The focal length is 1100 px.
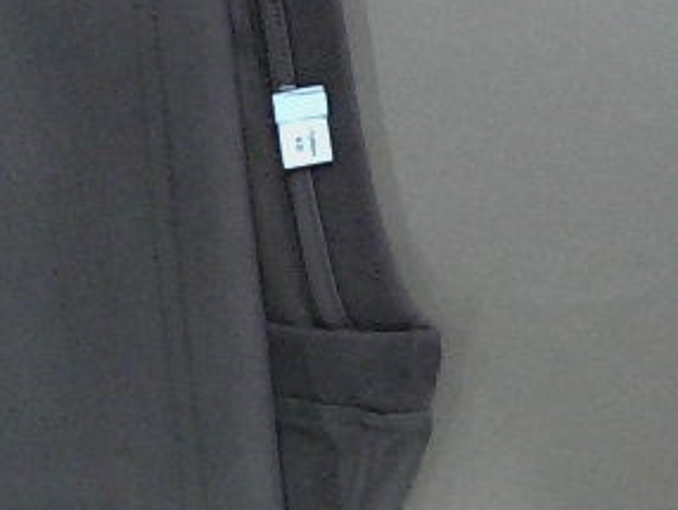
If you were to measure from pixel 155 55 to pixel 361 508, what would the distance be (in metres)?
0.12

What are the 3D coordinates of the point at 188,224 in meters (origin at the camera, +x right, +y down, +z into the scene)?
(-0.037, -0.008, 0.273)

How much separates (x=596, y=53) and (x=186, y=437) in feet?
0.44

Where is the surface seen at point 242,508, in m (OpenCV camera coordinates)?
(-0.022, 0.060, 0.267)

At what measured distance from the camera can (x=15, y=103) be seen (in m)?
0.29

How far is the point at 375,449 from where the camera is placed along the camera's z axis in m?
0.26

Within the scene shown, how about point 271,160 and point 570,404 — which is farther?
point 271,160

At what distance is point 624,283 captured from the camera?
0.809ft

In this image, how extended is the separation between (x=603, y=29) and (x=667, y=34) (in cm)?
1.5

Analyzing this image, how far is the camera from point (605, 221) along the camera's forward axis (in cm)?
24.8

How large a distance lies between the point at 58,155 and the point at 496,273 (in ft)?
0.38

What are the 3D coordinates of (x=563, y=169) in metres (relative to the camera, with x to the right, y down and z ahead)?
(0.052, -0.020, 0.252)

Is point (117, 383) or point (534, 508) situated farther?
point (117, 383)

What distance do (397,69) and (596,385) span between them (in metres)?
0.09

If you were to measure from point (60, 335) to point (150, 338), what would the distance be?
2.5 cm

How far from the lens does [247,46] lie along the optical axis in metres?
0.27

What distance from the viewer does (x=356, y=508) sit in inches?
10.27

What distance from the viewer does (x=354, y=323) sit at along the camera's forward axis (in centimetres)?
26.3

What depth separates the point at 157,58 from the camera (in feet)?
0.91

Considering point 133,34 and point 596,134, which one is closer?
point 596,134

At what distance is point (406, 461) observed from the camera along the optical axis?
10.11 inches
